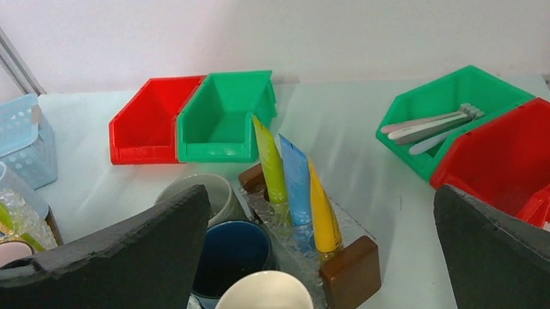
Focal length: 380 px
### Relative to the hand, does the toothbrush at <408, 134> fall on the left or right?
Right.

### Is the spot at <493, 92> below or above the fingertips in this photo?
Above.

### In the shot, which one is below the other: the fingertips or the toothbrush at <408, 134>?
The fingertips.

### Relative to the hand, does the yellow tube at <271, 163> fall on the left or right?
Left.

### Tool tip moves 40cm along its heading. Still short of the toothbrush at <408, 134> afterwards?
No.

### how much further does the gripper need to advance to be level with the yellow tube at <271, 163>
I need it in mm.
163mm.

